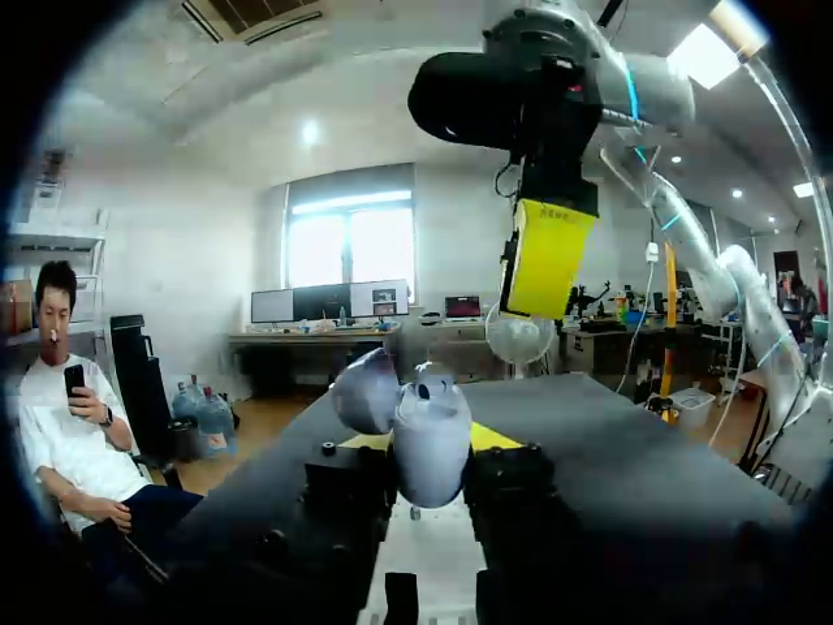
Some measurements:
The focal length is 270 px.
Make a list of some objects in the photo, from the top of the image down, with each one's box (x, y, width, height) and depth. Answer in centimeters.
computer monitor: [350, 279, 59, 39]; 251.6 cm
computer monitor: [293, 284, 60, 38]; 252.6 cm
computer monitor: [250, 289, 44, 34]; 251.9 cm
computer monitor: [445, 296, 37, 23]; 260.0 cm
white electric fan: [485, 303, 71, 76]; 111.5 cm
office desk: [560, 319, 138, 69]; 129.4 cm
office desk: [228, 326, 174, 71]; 274.5 cm

